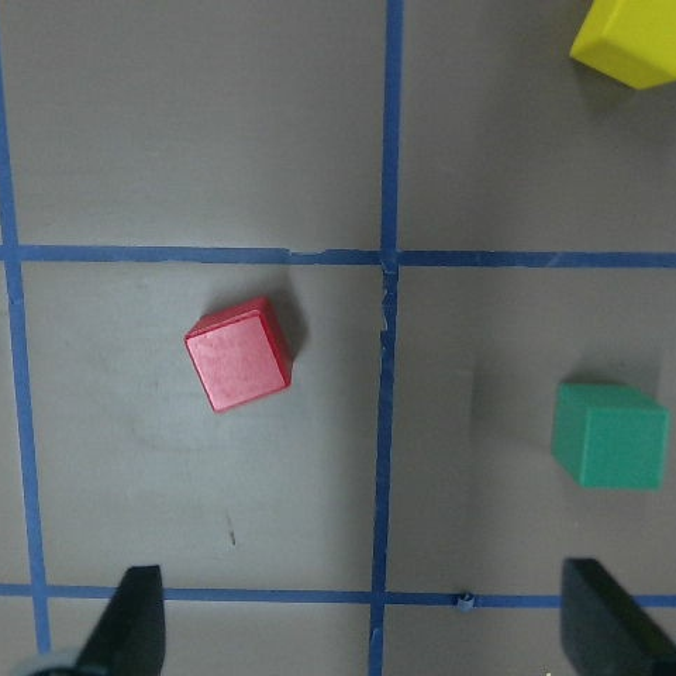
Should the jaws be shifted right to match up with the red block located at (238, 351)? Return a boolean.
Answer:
False
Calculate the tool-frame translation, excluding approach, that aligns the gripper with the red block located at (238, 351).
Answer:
5.2 centimeters to the left, then 2.8 centimeters up
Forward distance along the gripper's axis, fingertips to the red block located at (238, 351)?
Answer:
Roughly 22.2 centimeters
